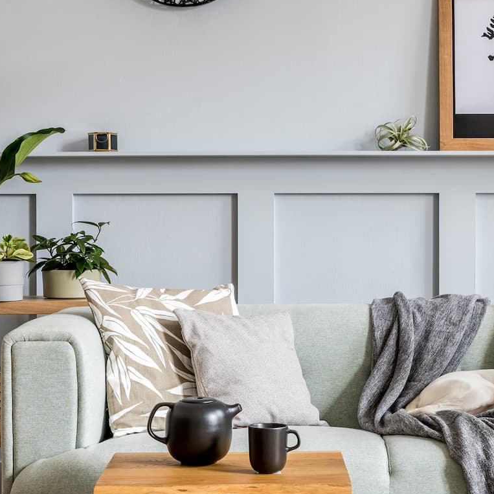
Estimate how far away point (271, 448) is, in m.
2.012
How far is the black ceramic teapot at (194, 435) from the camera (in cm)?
206.6
